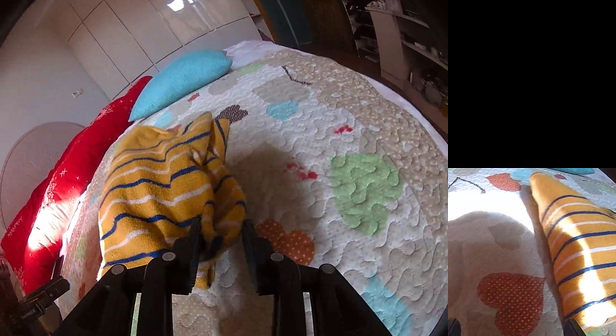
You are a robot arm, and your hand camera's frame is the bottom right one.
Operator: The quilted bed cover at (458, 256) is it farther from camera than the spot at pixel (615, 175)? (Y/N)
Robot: N
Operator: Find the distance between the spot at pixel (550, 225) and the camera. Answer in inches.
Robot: 10.3 inches from the camera.
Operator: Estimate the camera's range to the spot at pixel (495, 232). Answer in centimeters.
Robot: It's about 29.2 centimeters away.
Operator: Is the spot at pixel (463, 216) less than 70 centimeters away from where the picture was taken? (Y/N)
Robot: Y
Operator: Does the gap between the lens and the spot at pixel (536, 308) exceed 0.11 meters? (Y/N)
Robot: Y
